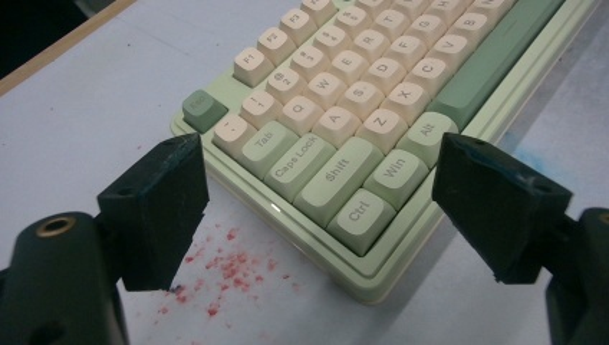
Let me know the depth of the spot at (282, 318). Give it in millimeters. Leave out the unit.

133

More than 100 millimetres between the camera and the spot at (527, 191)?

no

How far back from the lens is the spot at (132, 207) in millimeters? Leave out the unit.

69

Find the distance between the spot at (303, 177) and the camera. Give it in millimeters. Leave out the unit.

134

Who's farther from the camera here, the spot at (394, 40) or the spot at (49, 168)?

spot at (49, 168)

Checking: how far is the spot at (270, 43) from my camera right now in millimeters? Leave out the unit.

175

